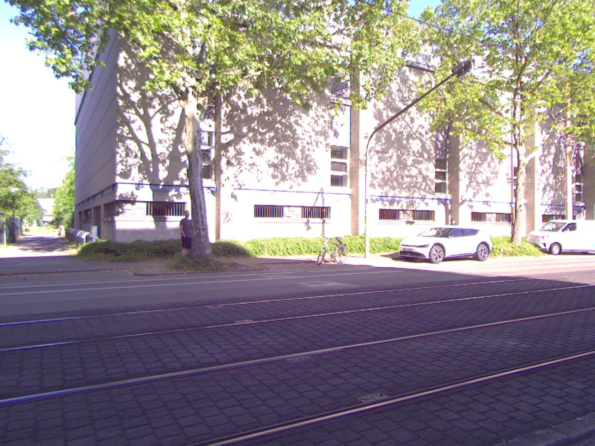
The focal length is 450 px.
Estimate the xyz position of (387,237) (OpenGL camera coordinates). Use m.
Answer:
(4.67, -0.70, -23.48)

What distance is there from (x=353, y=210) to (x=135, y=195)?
35.6ft

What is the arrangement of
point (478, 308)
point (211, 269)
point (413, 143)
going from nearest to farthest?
point (478, 308)
point (211, 269)
point (413, 143)

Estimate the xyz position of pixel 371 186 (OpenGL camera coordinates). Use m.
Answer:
(4.09, 1.94, -25.07)

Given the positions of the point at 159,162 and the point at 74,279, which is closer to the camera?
the point at 74,279

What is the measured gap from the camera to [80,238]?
2247 cm

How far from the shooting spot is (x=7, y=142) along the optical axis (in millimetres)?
43022

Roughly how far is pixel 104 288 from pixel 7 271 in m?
5.19

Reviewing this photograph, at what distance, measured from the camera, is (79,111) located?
118 feet

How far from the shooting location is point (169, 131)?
64.4ft

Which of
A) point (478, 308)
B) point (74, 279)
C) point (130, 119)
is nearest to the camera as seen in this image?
point (478, 308)

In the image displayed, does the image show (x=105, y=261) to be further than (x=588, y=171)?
No

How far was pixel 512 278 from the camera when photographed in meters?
10.7

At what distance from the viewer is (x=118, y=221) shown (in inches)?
735

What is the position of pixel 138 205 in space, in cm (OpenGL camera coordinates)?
(-665, 73, -1924)

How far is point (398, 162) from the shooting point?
1021 inches

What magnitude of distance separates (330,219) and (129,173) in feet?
32.9

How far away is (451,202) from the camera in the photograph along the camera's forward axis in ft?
90.8

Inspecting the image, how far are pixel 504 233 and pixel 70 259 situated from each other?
24.2 metres

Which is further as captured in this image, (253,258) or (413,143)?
(413,143)

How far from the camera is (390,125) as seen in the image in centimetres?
2561

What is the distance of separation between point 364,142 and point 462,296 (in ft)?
54.1

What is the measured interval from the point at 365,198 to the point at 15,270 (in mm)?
13270
